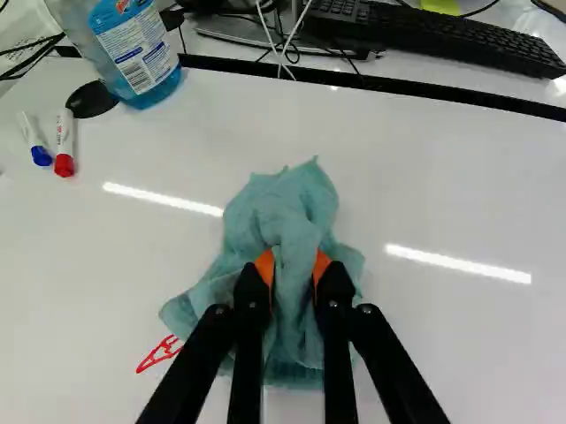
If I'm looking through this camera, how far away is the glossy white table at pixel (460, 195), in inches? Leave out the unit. 9.4
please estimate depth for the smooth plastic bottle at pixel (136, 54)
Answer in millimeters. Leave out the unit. 255
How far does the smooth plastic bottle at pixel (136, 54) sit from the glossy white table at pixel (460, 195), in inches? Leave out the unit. 16.7
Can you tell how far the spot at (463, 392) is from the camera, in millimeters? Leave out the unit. 163
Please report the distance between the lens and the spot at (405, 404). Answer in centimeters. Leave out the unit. 8.1
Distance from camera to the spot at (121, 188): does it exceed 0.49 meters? No
